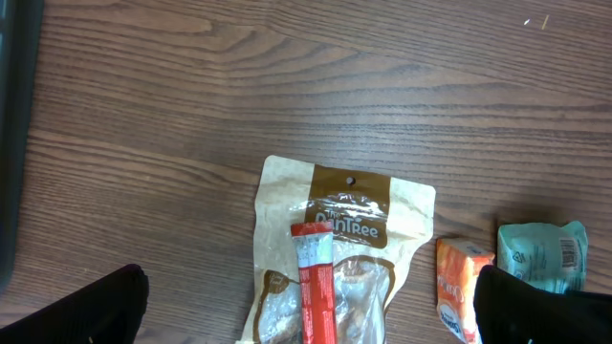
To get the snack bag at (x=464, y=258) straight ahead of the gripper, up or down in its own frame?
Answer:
down
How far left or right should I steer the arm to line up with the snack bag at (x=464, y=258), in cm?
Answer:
right by 12.1 cm
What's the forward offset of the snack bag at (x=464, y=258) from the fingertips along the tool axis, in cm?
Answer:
11.4 cm
